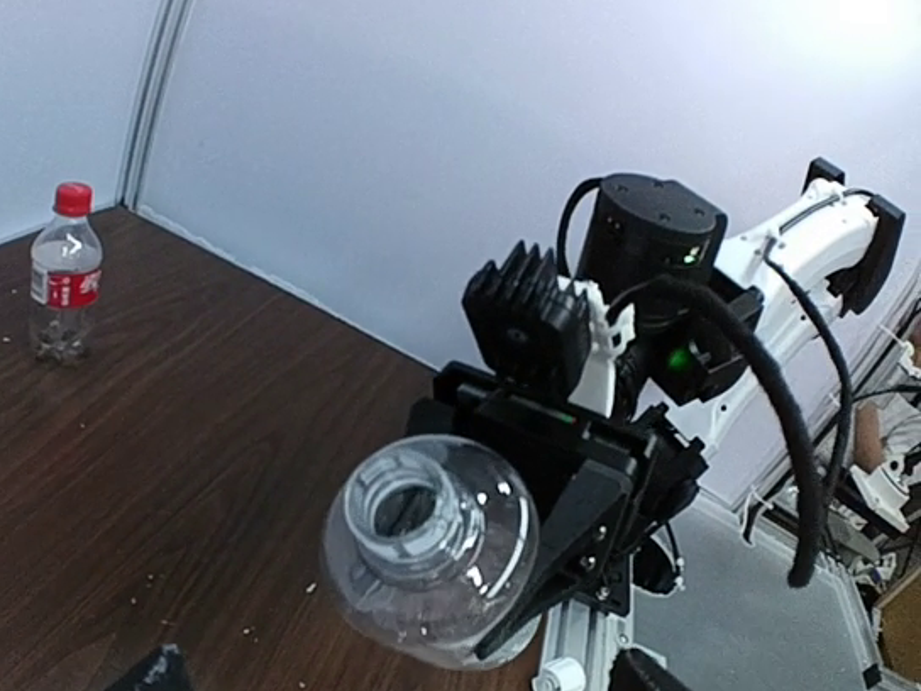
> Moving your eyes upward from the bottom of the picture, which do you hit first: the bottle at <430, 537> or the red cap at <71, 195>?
the bottle
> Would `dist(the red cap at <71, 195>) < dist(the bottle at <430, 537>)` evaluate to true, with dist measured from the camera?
no
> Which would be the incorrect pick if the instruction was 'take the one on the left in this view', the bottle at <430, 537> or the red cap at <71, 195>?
the bottle
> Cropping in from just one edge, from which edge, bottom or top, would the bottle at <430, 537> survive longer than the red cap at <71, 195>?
top
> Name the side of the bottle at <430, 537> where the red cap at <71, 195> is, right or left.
left
